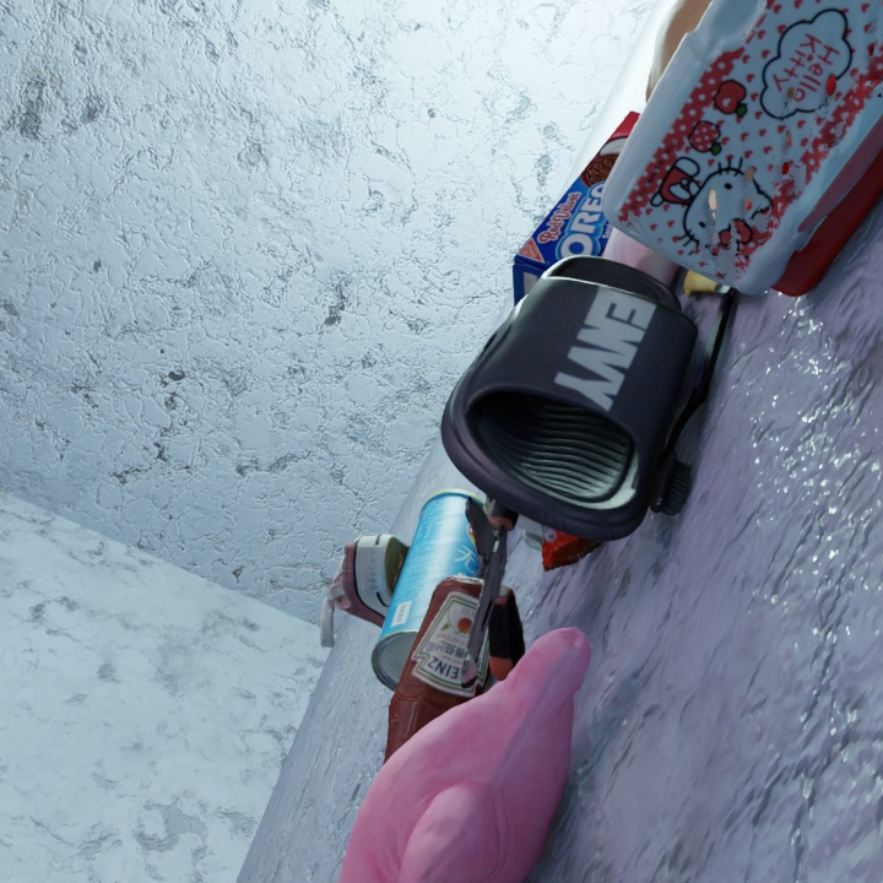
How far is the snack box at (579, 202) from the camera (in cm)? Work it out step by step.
Edge pixels: (638, 116), (512, 274)
Real span across the line of sight ≈ 15.4 cm
Span in pixels = √((638 - 512)² + (274 - 116)²) = 202 px
Focal length ≈ 1130 px
Distance from the camera = focal length × real span / span in pixels = 1130 × 15.4 / 202 = 86.1 cm
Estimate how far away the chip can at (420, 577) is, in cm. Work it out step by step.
Edge pixels: (462, 490), (392, 690)
Real span across the line of sight ≈ 18.4 cm
Span in pixels = √((462 - 392)² + (690 - 490)²) = 212 px
Distance from the camera = focal length × real span / span in pixels = 1130 × 18.4 / 212 = 98.1 cm
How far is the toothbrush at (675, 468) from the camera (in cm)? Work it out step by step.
Edge pixels: (723, 292), (666, 514)
Real span across the line of sight ≈ 11.3 cm
Span in pixels = √((723 - 666)² + (514 - 292)²) = 229 px
Distance from the camera = focal length × real span / span in pixels = 1130 × 11.3 / 229 = 55.8 cm
